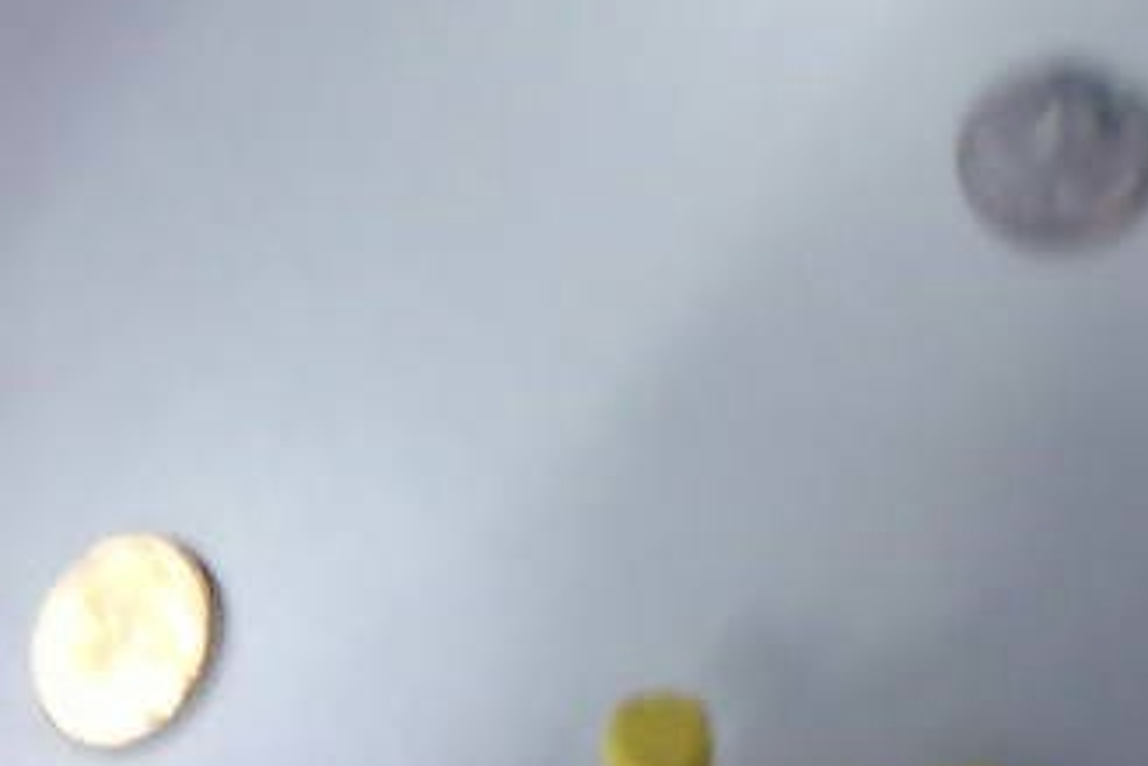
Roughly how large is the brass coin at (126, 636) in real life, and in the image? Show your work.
Physical size ≈ 2.2 cm
Edges: (126, 533), (126, 750)
Size in the image = 750 - 533 = 217 px
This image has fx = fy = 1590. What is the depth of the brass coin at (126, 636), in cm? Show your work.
Distance = focal length · physical size / size in the image = 1590 · 2.2 / 217 = 16.1 cm
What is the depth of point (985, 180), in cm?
15.2
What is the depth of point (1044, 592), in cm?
13.5
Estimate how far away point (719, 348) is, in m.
0.15
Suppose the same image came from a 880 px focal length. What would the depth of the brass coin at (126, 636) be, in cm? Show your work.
Distance = focal length · physical size / size in the image = 880 · 2.2 / 217 = 8.9 cm
